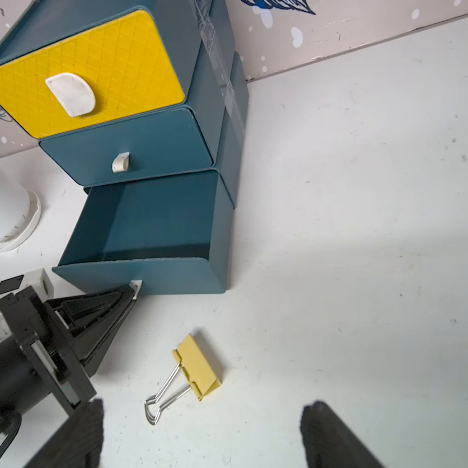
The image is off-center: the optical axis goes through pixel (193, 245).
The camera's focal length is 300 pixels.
[request] camera frame (x right, y down, z forward): where is the yellow clip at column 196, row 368 relative to the fingertip point, in meters?
[reply] (-0.004, 0.060, 0.193)
